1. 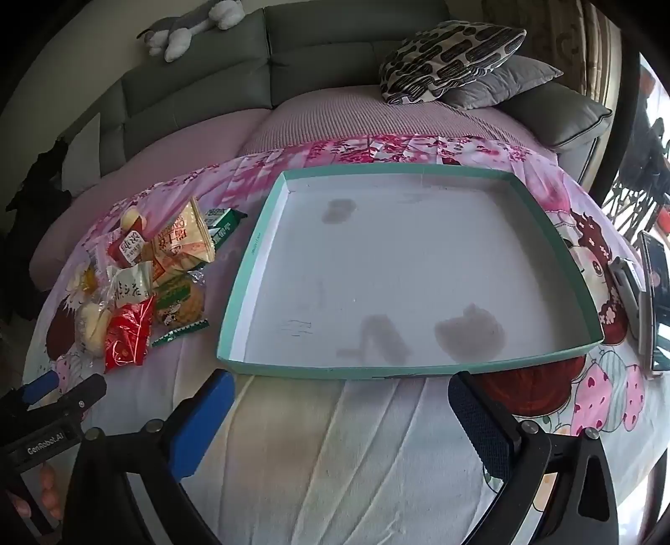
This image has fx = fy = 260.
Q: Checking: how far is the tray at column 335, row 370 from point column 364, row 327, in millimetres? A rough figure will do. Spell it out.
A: Forty-eight millimetres
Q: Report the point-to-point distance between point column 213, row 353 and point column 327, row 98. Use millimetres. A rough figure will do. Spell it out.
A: Seven hundred ten millimetres
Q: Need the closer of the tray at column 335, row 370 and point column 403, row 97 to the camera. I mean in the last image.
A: The tray at column 335, row 370
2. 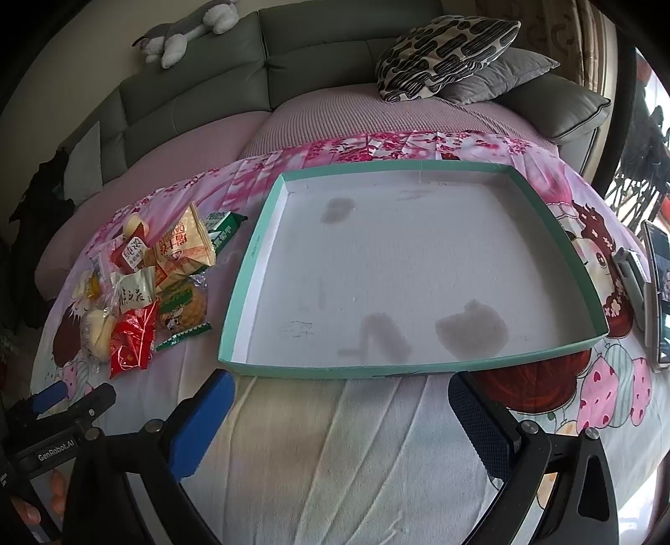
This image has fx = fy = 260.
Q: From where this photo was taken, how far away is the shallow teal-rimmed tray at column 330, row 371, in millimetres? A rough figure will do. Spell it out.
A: One hundred fifty millimetres
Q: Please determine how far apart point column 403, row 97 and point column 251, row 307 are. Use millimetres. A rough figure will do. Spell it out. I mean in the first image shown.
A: Five hundred sixty-eight millimetres
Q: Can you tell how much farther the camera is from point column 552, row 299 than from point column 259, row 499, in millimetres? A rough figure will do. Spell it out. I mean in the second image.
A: Forty-one millimetres
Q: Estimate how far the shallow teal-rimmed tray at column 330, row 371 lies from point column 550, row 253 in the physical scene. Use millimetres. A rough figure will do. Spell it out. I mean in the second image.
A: Two hundred thirty-two millimetres
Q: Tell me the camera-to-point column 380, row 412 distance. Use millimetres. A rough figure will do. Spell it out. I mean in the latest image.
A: One hundred fifty millimetres
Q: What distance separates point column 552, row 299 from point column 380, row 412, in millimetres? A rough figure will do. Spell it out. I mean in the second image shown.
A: One hundred seventy-one millimetres
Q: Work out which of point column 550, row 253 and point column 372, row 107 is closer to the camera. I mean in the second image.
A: Point column 550, row 253
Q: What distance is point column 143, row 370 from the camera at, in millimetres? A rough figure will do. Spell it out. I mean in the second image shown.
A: One hundred ninety-three millimetres
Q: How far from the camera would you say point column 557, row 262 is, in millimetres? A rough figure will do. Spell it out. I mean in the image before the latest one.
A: One hundred eighty-three millimetres
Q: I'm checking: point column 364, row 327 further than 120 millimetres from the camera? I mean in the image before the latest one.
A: Yes
